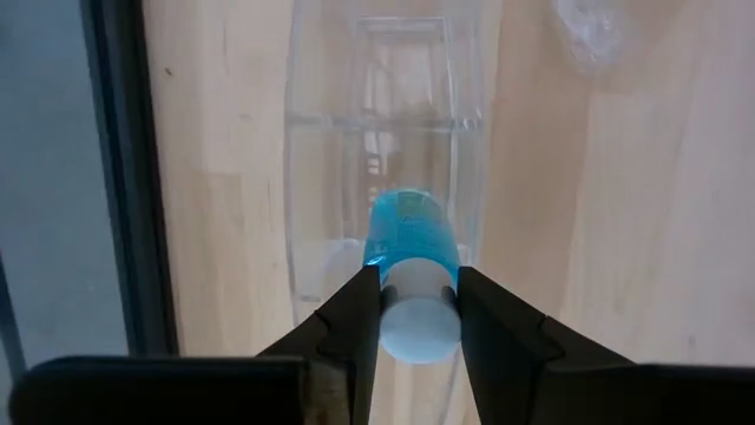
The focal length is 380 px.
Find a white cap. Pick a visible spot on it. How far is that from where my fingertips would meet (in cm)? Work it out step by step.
Where the fingertips would meet: pixel (416, 283), depth ≈ 11.0 cm
White cap: pixel (420, 324), depth ≈ 9.7 cm
Ahead = object depth - fingertip depth = 9.7 - 11.0 = -1.3 cm
Right of the fingertips ≈ 0.0 cm
Down from the fingertips ≈ 0.8 cm
Total distance = √(ahead² + right² + down²) = √((-1.3)² + 0.0² + 0.8²) = 1.5 cm
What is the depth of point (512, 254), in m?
0.213
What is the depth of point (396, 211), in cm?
15.0
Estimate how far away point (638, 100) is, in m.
0.189
